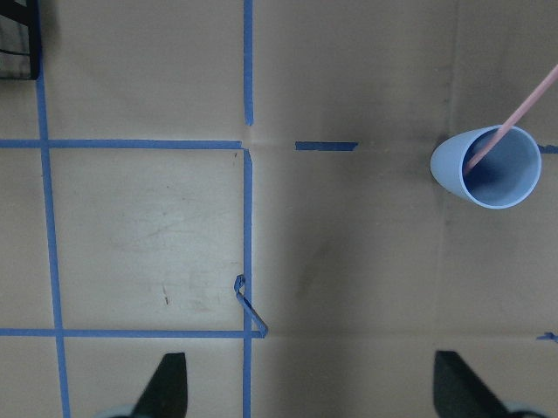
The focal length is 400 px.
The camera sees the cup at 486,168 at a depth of 453 millimeters.
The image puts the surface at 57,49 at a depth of 460 millimeters.
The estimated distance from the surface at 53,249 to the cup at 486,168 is 522 millimeters.
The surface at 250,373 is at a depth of 527 millimeters.
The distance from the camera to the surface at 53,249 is 499 millimeters.
